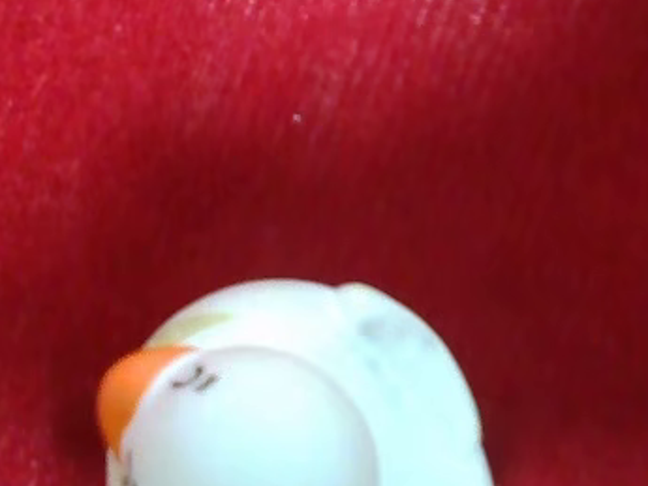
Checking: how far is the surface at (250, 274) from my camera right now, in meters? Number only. 0.144
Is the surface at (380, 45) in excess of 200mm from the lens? No.
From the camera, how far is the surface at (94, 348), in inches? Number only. 5.7
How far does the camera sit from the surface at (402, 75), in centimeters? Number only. 14.1
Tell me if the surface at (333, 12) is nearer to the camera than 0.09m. No.
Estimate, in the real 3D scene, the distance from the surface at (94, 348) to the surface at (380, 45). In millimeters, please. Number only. 52
